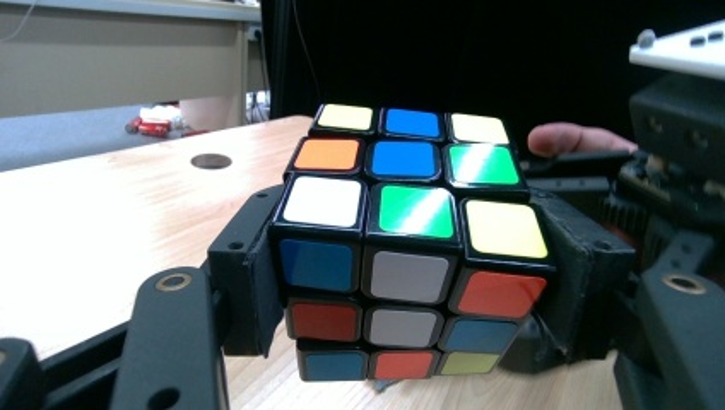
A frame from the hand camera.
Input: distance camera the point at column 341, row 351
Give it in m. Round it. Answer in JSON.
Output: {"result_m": 0.10}
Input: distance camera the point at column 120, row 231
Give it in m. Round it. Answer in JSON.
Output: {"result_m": 0.32}
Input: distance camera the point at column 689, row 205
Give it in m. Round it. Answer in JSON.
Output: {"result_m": 0.14}
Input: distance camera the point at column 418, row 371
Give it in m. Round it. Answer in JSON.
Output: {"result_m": 0.10}
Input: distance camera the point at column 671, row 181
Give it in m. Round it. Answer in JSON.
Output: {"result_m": 0.15}
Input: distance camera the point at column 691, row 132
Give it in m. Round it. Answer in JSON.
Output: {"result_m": 0.14}
